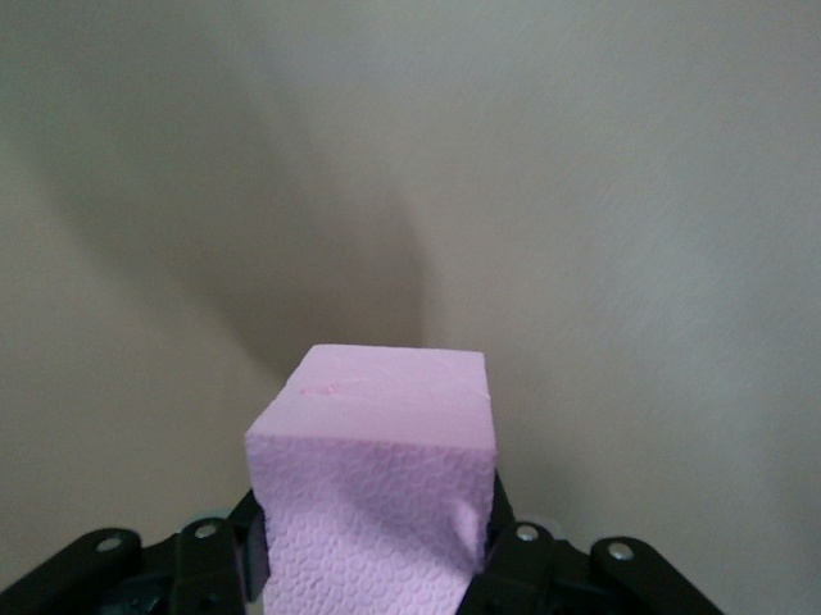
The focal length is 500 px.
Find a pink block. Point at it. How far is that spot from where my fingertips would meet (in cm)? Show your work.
Where the fingertips would meet: pixel (383, 500), depth ≈ 16.4 cm
Pink block: pixel (372, 451), depth ≈ 11.8 cm
Ahead = object depth − fingertip depth = 11.8 − 16.4 = -4.6 cm
Right of the fingertips ≈ 0.0 cm
Down from the fingertips ≈ -2.9 cm
Total distance = √(ahead² + right² + down²) = √((-4.6)² + 0.0² + (-2.9)²) = 5.4 cm
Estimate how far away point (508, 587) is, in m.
0.09
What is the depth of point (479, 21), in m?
0.19
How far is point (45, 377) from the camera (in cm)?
25.0
